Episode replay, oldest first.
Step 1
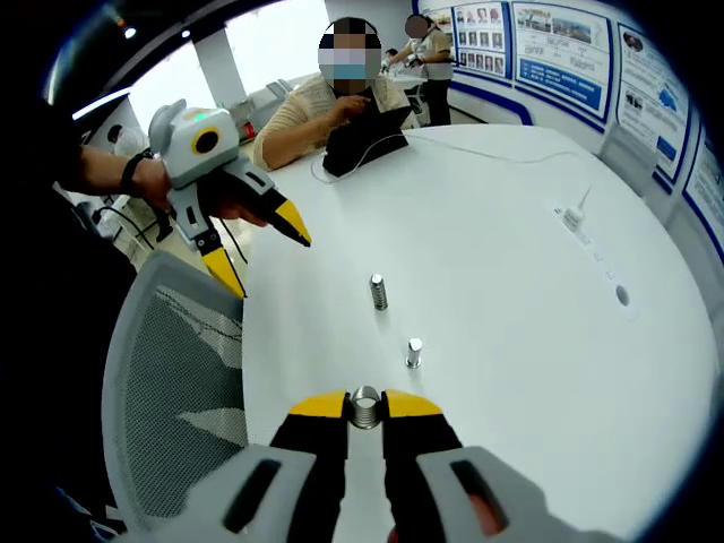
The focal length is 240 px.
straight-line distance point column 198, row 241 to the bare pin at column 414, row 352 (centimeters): 21.2
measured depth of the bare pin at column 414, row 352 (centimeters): 20.3
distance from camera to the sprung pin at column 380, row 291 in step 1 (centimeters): 25.8
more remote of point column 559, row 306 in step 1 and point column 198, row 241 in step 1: point column 559, row 306 in step 1
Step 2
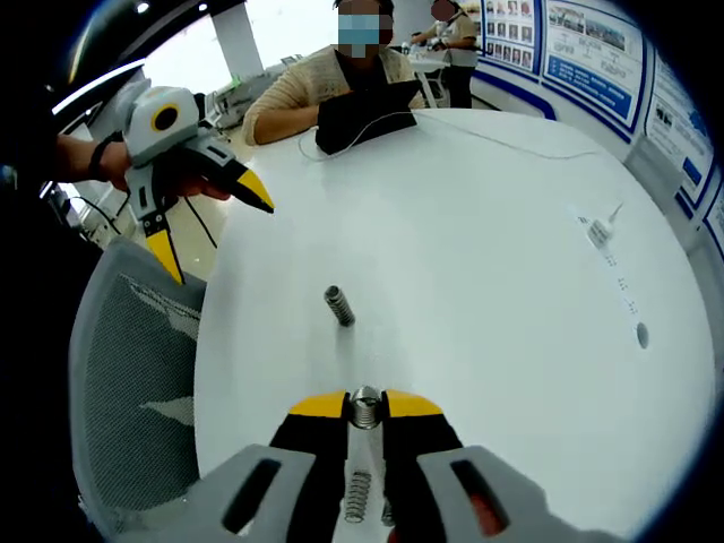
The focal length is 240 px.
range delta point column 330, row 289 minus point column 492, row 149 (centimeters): -19.4
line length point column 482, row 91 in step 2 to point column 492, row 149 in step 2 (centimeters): 339.4
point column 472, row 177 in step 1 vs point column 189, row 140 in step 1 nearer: point column 189, row 140 in step 1
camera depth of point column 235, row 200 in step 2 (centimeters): 38.6
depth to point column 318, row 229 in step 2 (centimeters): 30.8
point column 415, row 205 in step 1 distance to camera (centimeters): 39.8
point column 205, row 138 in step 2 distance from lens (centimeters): 16.8
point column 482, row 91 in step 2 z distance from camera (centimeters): 228.3
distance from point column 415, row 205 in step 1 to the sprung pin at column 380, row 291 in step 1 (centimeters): 21.3
